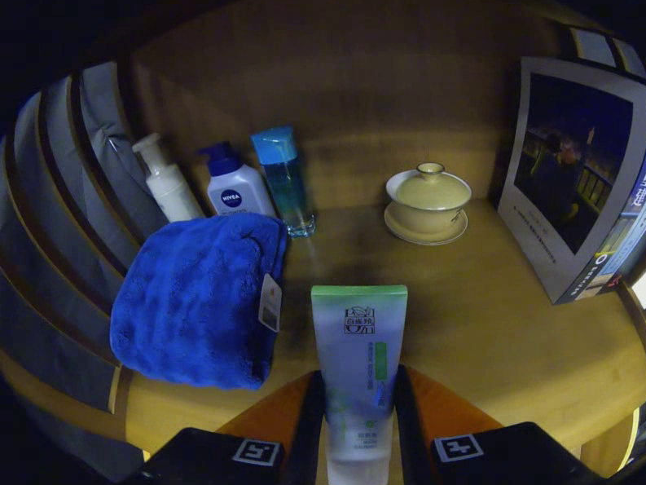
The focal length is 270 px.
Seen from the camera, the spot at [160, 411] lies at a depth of 16.9 centimetres.
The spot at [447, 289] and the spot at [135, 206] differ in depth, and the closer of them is the spot at [447, 289].
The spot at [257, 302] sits 20.8 centimetres from the camera.
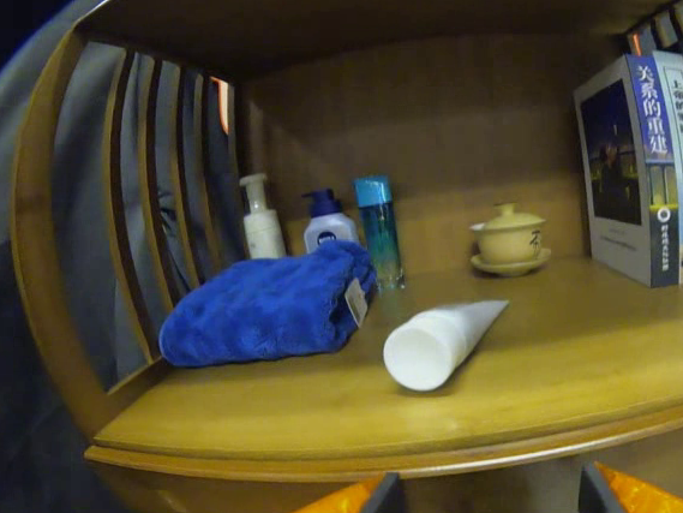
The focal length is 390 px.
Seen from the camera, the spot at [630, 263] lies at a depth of 30.3 centimetres.
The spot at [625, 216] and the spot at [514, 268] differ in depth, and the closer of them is the spot at [625, 216].
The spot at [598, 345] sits 19.2 centimetres from the camera.
